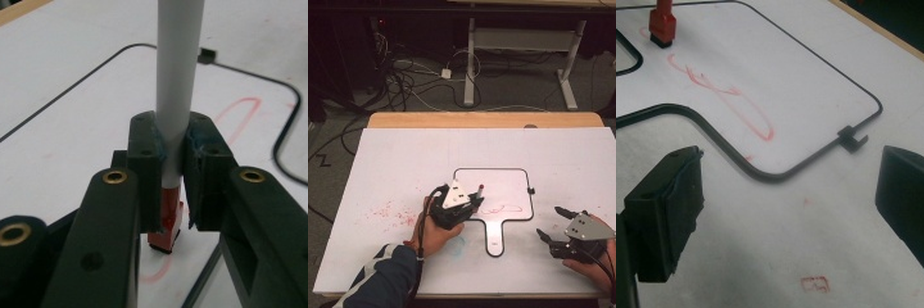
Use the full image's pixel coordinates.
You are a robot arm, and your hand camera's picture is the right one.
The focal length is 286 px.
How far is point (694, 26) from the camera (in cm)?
25.1
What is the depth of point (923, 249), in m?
0.081
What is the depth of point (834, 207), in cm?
16.7
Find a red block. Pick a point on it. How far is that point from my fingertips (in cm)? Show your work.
Where the fingertips would meet: at (790, 173), depth ≈ 11.2 cm
Red block: at (663, 25), depth ≈ 20.2 cm
Forward = object depth - fingertip depth = 20.2 - 11.2 = 9.0 cm
Right of the fingertips ≈ -8.3 cm
Down from the fingertips ≈ -10.0 cm
Straight-line distance = sqrt(forward^2 + right^2 + down^2) = sqrt(9.0^2 + (-8.3)^2 + (-10.0)^2) = 15.8 cm
